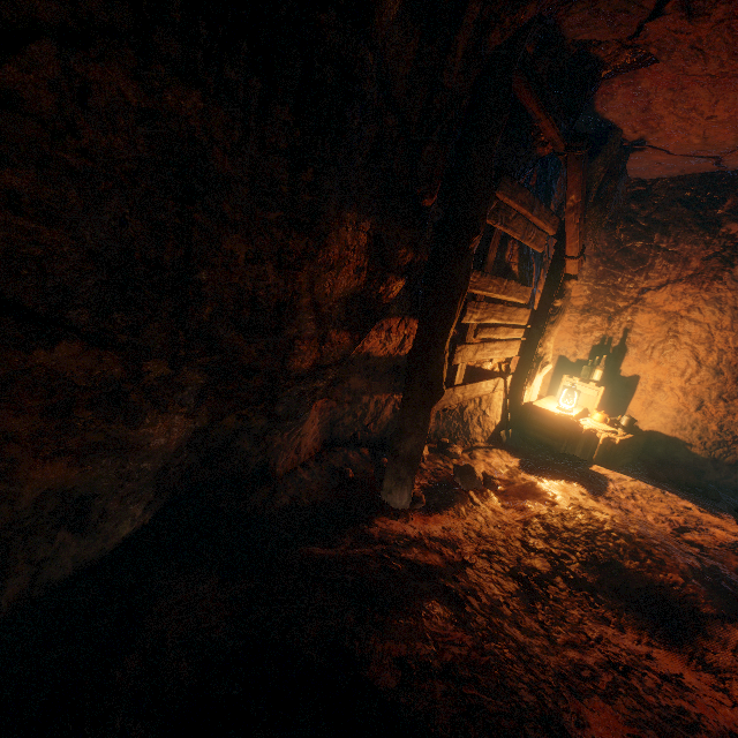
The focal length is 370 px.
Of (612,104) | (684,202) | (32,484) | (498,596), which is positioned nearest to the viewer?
(32,484)

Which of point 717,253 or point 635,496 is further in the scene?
point 717,253

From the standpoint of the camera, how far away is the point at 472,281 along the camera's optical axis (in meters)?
3.83

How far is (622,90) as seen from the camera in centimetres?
411

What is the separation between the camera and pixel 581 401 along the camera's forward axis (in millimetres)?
6398

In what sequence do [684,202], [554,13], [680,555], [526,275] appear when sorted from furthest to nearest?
[684,202]
[526,275]
[680,555]
[554,13]

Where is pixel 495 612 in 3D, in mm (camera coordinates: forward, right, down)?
(2646, 906, 1749)

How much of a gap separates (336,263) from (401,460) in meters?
1.94

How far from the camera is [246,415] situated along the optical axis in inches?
128

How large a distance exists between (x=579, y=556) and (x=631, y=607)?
488 mm

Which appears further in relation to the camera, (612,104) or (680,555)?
(612,104)

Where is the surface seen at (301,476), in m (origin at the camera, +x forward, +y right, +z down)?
(3.82, -0.70, 1.12)

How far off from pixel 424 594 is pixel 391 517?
3.23 feet

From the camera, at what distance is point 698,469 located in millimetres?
5691

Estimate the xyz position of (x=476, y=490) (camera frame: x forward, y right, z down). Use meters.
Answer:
(4.30, 1.26, 1.42)

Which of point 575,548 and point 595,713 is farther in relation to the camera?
point 575,548

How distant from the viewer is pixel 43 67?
5.01ft

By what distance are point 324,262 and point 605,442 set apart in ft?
16.2

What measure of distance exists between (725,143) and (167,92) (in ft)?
20.5

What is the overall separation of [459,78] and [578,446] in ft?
16.8

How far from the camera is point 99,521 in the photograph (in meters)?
2.44

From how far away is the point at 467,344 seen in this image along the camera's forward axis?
4258 millimetres

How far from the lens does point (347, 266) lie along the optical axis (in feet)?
9.85
